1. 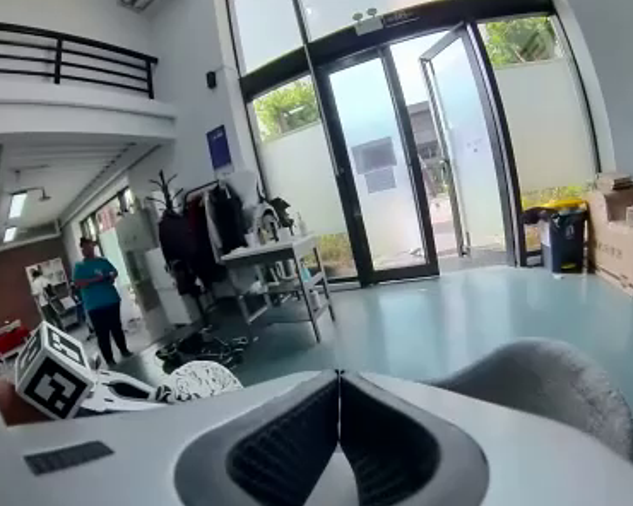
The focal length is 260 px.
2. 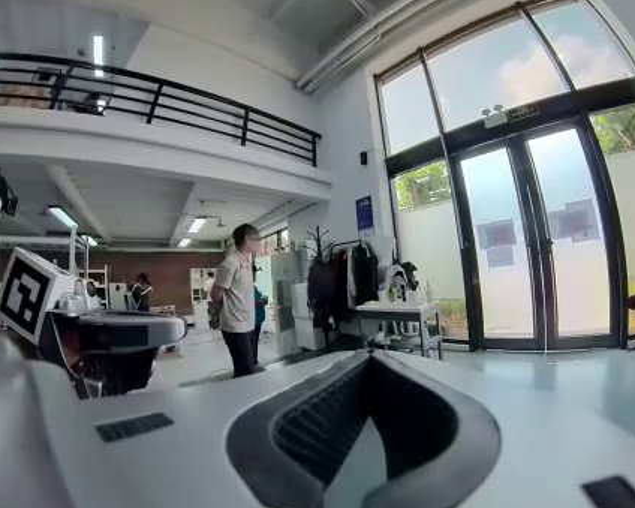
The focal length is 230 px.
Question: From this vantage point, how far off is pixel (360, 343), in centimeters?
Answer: Approx. 300cm

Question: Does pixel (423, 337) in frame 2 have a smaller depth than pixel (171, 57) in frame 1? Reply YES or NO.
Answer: YES

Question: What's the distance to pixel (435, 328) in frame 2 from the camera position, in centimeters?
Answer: Approx. 246cm

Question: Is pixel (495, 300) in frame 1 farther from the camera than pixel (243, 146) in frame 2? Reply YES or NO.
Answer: NO

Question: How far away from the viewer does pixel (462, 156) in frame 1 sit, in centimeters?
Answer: Approx. 211cm

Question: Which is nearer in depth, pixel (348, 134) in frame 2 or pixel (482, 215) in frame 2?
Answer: Pixel (482, 215) in frame 2

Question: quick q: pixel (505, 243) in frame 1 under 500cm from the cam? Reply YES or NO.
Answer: YES

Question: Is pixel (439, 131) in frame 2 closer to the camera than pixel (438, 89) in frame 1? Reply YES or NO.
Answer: NO

